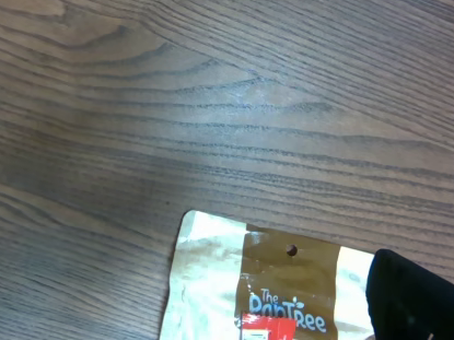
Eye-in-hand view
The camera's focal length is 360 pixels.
(1) Looking at the image, does the packet sit to the right of the end effector?
Solution: Yes.
(2) How far past the fingertips, in the pointing direction, is the packet? A rough figure will do.
Solution: Along where the gripper points, the separation between its tips and the packet is 11 cm.
(3) Which vertical adjustment, up or down in the camera picture, aims the jaws straight at the packet?
Solution: For the fingers to point right at the packet, the wrist-cam view says move down.
